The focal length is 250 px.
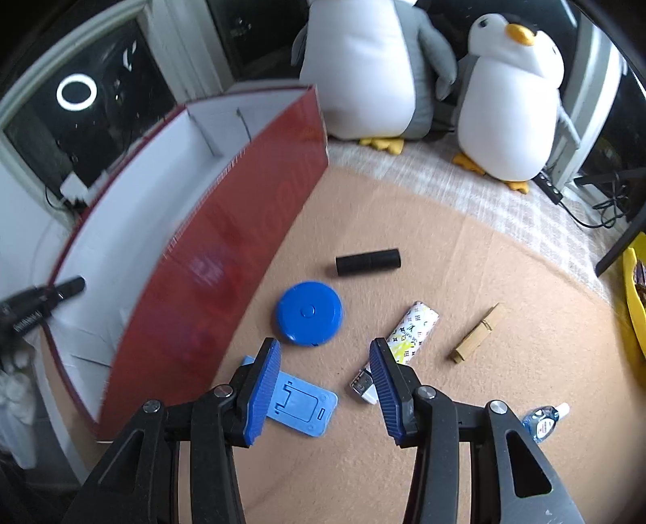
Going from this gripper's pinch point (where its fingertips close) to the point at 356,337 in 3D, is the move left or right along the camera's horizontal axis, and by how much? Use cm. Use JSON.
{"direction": "right", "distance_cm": 2.3}

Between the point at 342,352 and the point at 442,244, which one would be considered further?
the point at 442,244

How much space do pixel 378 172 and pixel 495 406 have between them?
0.253m

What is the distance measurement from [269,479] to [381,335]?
0.477ft

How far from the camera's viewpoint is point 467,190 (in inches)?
9.13

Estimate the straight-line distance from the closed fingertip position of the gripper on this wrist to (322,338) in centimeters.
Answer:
4.7

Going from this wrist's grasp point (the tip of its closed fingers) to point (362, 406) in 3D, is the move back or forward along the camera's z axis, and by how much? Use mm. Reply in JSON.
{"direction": "forward", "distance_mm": 32}

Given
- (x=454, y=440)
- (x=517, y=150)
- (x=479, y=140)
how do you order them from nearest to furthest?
1. (x=454, y=440)
2. (x=517, y=150)
3. (x=479, y=140)

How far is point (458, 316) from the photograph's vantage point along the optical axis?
179 millimetres

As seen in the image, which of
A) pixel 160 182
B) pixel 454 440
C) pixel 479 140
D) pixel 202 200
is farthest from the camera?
pixel 160 182

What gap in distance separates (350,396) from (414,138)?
0.293 m

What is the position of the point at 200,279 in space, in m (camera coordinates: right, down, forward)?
(-0.075, 0.000, 0.140)

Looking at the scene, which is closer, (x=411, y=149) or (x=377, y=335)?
(x=377, y=335)

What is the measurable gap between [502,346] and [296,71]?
0.541 m

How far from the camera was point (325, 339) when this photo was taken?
0.177 meters

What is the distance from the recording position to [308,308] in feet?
0.605

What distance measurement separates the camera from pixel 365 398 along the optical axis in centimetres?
15.5

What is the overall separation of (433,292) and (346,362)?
89 millimetres

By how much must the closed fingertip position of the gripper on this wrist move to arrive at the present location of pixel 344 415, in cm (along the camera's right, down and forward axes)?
(1.3, 6.1, 3.1)

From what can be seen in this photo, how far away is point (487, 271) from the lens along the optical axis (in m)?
0.190

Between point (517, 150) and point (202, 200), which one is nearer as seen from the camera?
point (202, 200)

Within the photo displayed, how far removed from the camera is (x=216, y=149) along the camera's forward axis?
29.8 cm

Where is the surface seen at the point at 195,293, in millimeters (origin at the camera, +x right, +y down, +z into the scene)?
(-79, 8, 139)

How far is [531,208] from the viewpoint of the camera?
21.2 cm

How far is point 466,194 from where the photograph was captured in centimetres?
22.9

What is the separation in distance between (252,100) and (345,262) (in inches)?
7.81

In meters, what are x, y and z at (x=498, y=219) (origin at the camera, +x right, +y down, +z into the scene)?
(0.184, -0.064, 0.213)
